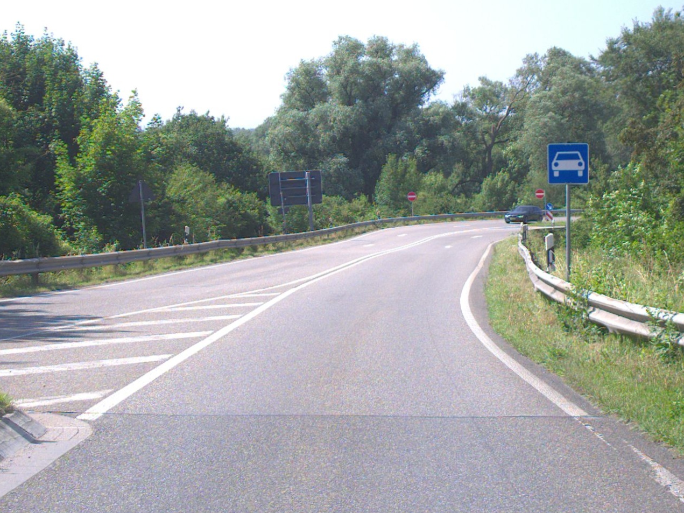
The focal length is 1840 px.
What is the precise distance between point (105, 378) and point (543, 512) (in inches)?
310

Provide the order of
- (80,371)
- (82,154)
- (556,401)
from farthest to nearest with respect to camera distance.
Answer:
(82,154)
(80,371)
(556,401)

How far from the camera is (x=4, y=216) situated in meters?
52.8

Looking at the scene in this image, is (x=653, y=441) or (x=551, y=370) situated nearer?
(x=653, y=441)

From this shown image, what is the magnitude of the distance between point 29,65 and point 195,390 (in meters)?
59.7

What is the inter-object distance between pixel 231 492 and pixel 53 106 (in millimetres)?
63937

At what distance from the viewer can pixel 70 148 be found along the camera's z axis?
71.6m

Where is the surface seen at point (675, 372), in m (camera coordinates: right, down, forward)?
(3.03, 1.05, 16.82)

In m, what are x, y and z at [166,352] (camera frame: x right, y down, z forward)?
(-1.87, 1.01, 19.55)

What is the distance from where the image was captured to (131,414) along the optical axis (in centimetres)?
1349

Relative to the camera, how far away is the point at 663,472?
426 inches

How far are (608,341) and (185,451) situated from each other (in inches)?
400

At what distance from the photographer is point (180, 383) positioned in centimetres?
1615

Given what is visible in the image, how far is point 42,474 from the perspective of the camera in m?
10.5

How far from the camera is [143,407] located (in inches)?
550

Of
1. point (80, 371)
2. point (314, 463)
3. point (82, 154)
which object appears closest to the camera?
point (314, 463)

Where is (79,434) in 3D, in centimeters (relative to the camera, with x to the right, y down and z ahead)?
(-175, 118, 1232)

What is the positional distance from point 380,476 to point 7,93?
5274 centimetres

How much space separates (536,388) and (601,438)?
11.6 ft

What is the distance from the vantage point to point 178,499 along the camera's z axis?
9.77 metres

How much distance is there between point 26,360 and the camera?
18.6m

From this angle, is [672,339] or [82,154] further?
[82,154]

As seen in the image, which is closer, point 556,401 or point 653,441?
point 653,441
